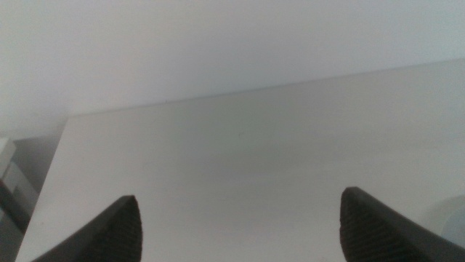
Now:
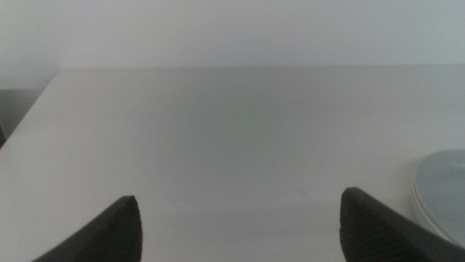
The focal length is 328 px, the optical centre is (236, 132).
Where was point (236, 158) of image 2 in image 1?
[255, 223]
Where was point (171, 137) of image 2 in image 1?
[188, 198]
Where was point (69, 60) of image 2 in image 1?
[78, 105]
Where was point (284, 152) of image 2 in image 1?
[303, 210]
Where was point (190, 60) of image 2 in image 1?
[199, 90]
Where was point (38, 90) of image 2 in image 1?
[53, 136]
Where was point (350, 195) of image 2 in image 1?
on the gripper
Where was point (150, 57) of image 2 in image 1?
[157, 92]
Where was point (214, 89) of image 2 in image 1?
[226, 124]
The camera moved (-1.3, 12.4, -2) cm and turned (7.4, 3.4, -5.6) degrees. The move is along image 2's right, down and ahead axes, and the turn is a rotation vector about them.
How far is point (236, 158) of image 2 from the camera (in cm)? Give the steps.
Match in image 1: (255, 223)
Lens distortion: small
Corrected for the turn = (255, 223) rotated by (-7.4, -3.4, 5.6) degrees = (224, 271)
Disparity in y = 271 - 158 = 113 px
Pixels from centre = 271 - 132 = 139 px
Depth = (focal length * move down - pixels from centre * move ahead) / disparity = (328 * 12.4 - 139 * (-2)) / 113 = (4067.2 - (-278)) / 113 = 4345.2 / 113 = 38.5 cm
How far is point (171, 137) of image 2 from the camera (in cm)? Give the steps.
Match in image 1: (188, 198)
Lens distortion: small
Corrected for the turn = (188, 198) rotated by (-7.4, -3.4, 5.6) degrees = (157, 238)
Disparity in y = 238 - 137 = 101 px
Pixels from centre = 238 - 132 = 106 px
Depth = (focal length * move down - pixels from centre * move ahead) / disparity = (328 * 12.4 - 106 * (-2)) / 101 = (4067.2 - (-212)) / 101 = 4279.2 / 101 = 42.4 cm
